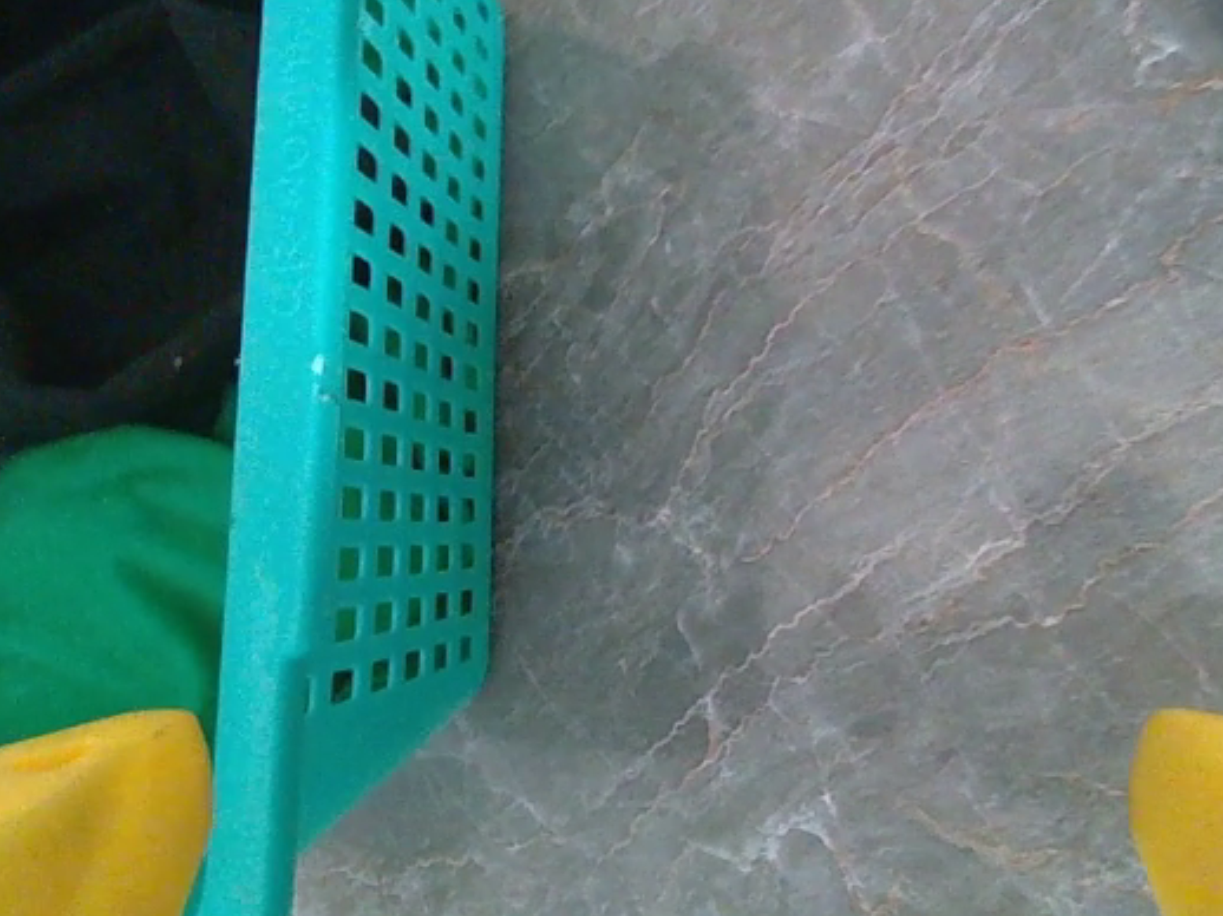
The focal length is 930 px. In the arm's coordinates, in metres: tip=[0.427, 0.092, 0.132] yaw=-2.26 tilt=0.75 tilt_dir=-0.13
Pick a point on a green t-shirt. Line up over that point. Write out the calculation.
Green t-shirt: pixel (93, 581)
Going straight down, the gripper lands at: (906, 652)
Gap right in the picture ≈ -0.155 m
Gap up in the picture ≈ 0.015 m
Picture right, in the arm's axes = (cos(yaw), sin(yaw)) = (cos(-2.26), sin(-2.26)) = (-0.636, -0.772)
Picture up, in the arm's axes = (-sin(yaw), cos(yaw)) = (0.772, -0.636)
Move = gap right × picture right + gap up × picture up = -0.155 × (-0.636, -0.772) + 0.015 × (0.772, -0.636) = (0.110, 0.110) m
New position = tip + move = (0.427, 0.092) + (0.110, 0.110) = (0.537, 0.202) m
Distance to move = √(0.110² + 0.110²) = 0.156 m
Lined up to begin with (within 0.02 m)? 0.156 ≥ 0.02, so no
